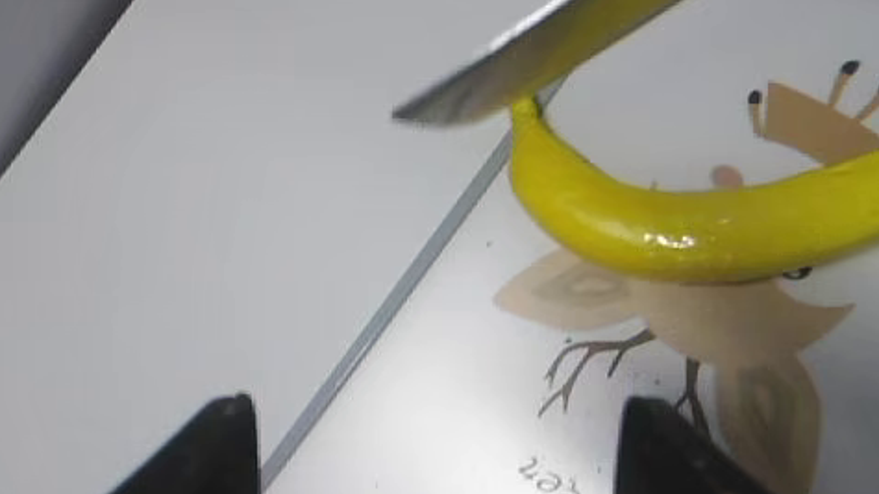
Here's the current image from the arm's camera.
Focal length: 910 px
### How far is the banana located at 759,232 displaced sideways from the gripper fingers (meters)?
right by 0.124 m

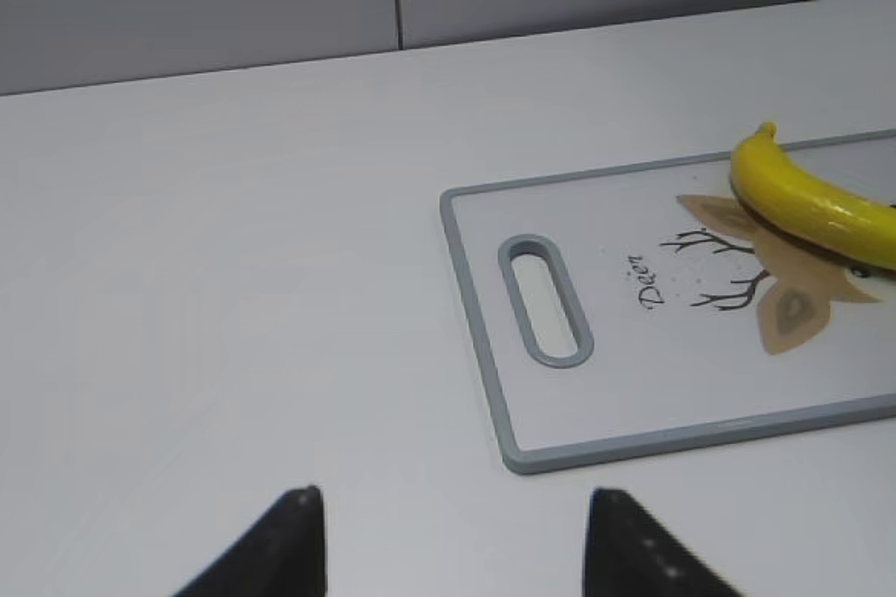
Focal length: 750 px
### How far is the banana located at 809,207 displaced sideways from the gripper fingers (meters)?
right by 0.215 m

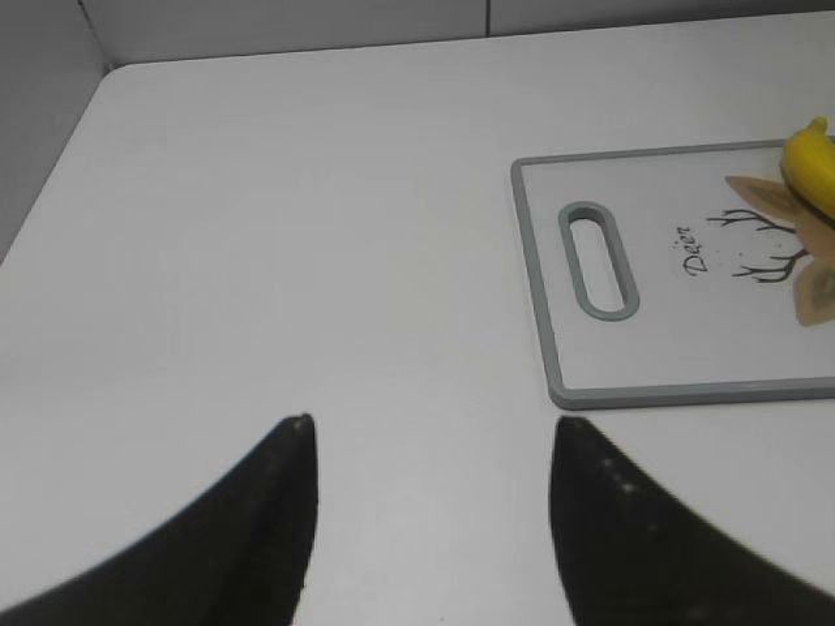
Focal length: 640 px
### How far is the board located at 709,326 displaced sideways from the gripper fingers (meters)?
right by 0.172 m

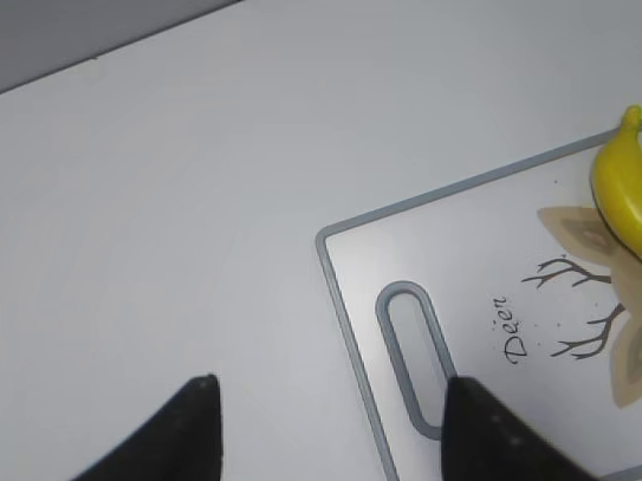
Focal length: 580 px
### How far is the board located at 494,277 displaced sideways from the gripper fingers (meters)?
right by 0.118 m

